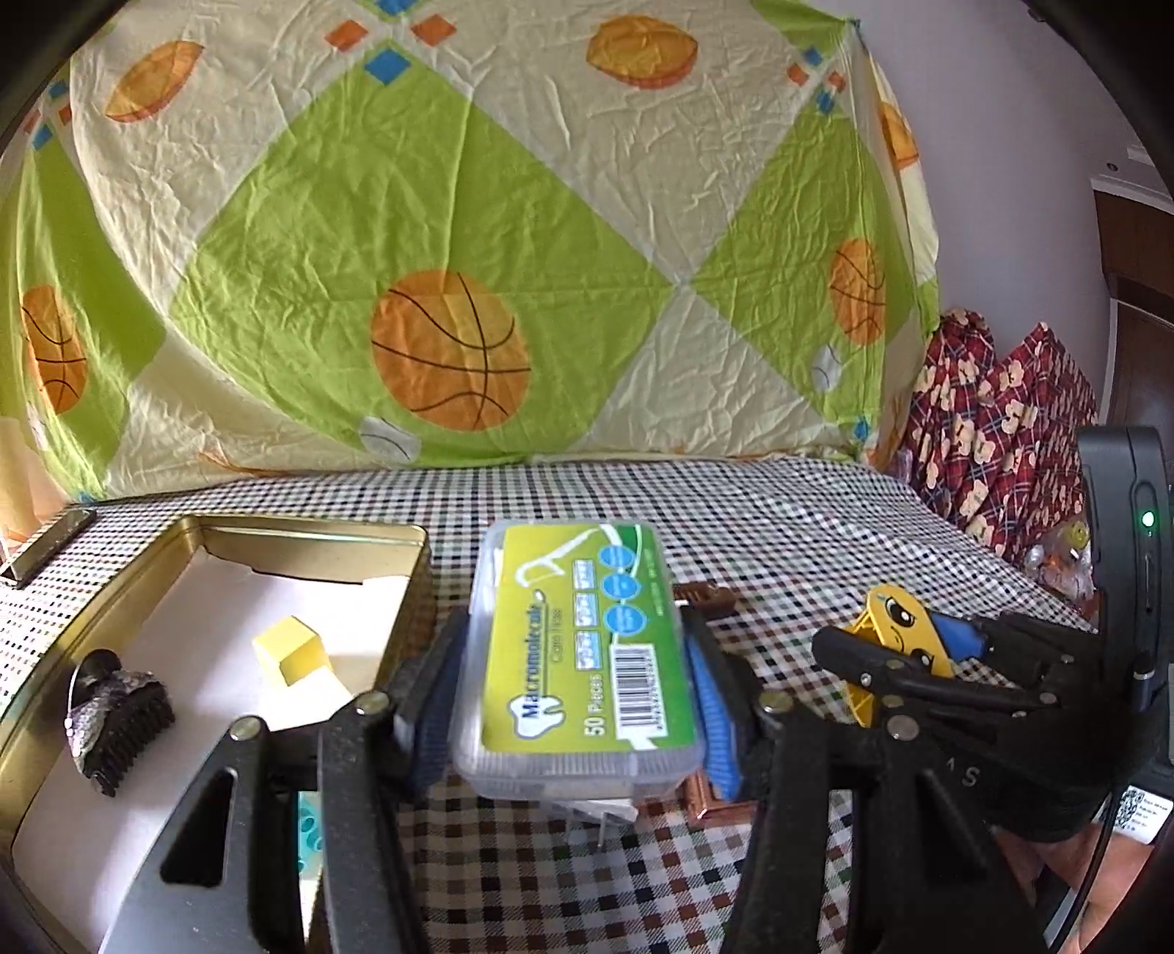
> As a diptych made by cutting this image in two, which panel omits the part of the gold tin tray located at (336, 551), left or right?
right
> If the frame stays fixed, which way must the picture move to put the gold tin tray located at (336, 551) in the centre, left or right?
right
